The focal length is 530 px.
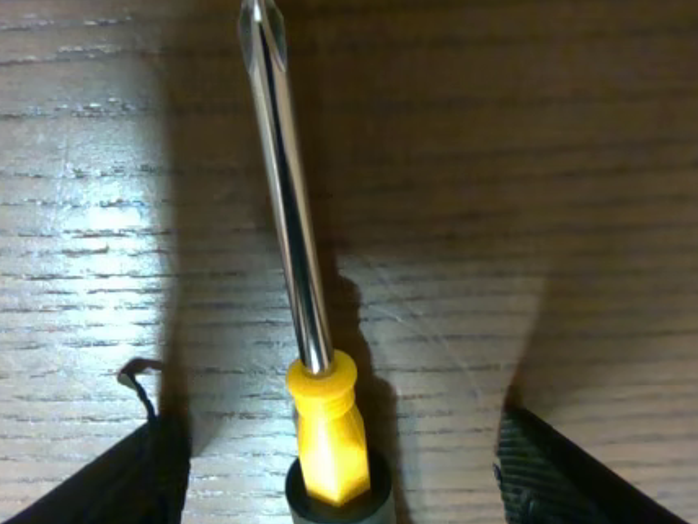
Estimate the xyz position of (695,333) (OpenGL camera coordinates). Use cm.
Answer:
(5.6, -1.2, -8.5)

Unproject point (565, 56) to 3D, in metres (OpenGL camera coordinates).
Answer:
(0.026, 0.025, -0.064)

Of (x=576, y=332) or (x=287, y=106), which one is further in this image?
(x=576, y=332)

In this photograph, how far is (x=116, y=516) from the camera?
0.067 meters

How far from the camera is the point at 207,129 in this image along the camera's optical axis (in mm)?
68

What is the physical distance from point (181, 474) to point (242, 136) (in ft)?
0.200

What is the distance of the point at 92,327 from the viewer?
0.272ft

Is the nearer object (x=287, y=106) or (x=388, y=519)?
(x=287, y=106)

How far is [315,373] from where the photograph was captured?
0.076 meters

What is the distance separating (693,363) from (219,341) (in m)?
0.078

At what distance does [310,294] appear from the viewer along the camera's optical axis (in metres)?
0.072

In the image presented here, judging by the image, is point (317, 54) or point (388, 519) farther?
point (388, 519)

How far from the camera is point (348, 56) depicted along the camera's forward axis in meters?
0.063

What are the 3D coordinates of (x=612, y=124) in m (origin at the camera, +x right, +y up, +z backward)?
(0.034, 0.018, -0.068)

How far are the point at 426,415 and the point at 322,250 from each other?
0.122 feet

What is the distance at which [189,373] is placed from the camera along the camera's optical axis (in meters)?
0.088

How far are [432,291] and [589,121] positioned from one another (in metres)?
0.031

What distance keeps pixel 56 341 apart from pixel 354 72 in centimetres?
6.3

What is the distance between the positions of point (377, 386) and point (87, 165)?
0.056 meters

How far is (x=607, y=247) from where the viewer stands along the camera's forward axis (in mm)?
77

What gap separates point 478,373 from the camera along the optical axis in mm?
88
